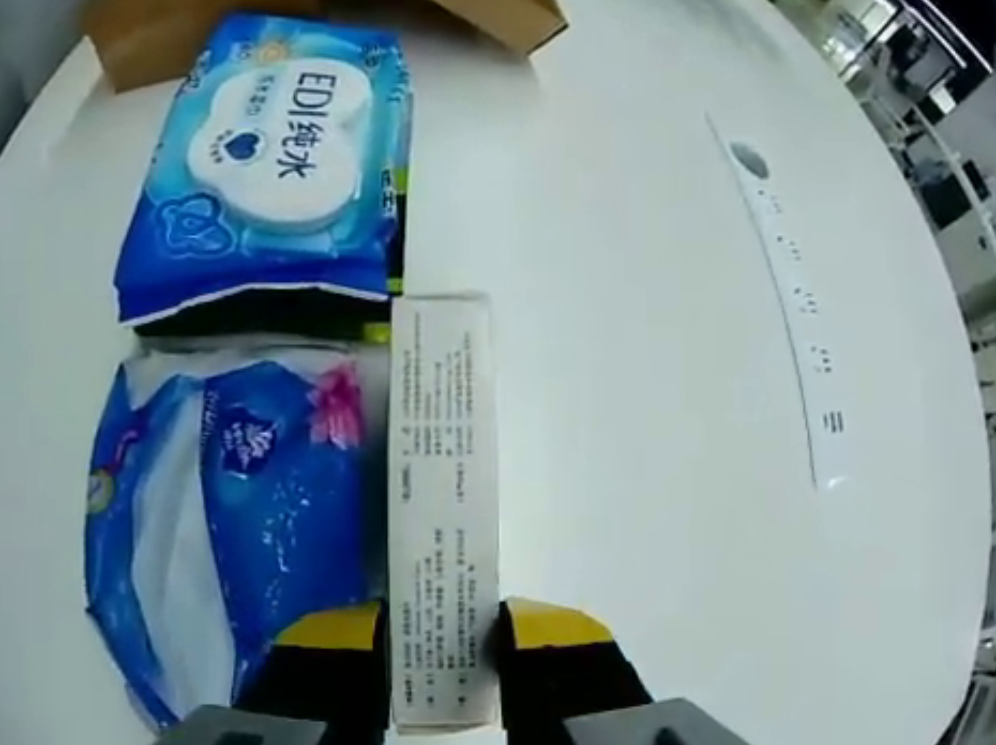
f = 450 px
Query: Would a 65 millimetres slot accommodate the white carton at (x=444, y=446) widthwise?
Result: yes
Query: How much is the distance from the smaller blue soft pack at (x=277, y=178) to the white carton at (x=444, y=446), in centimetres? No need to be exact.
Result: 12 centimetres
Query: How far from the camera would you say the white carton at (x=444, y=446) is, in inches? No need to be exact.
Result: Close to 4 inches.
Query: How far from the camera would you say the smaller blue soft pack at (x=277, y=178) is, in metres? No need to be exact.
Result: 0.15 metres or so.
